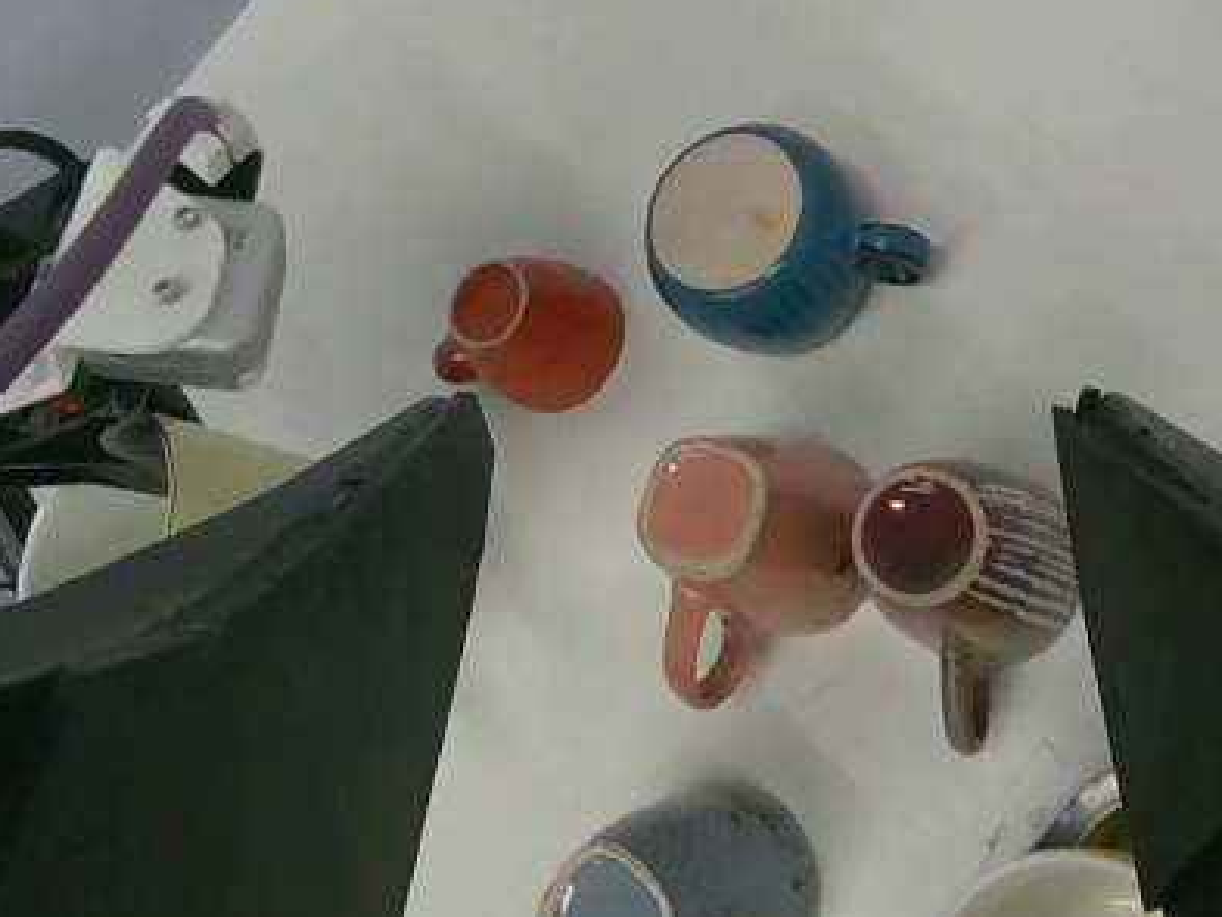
Q: Working up from the photo's lower edge, would the white patterned mug at (962, 551) be met sooner than the red mug at (536, 324)?
A: Yes
Q: Sliding the white patterned mug at (962, 551) away from the red mug at (536, 324)? Push it left or right, as the camera sees it?
A: Right
Q: If the photo is rotated 90 degrees clockwise, which ends up farther left: the red mug at (536, 324) or the white patterned mug at (962, 551)?
A: The white patterned mug
